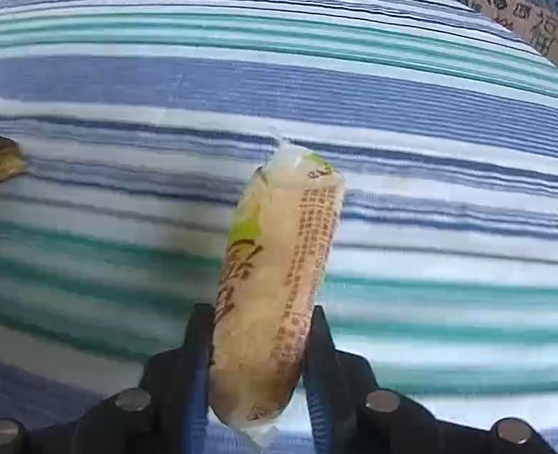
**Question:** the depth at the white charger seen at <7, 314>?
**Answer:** I can't answer that: there isn't a white charger in the photo.

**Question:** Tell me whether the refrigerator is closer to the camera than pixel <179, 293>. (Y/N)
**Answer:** The camera can't see the refrigerator from here.

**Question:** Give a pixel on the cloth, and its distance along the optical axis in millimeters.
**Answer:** <406, 107>, 235 mm

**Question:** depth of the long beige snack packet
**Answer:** Roughly 113 mm from the viewpoint.

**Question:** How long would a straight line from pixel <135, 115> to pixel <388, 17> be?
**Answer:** ~210 mm

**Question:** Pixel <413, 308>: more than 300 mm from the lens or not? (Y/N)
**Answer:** N

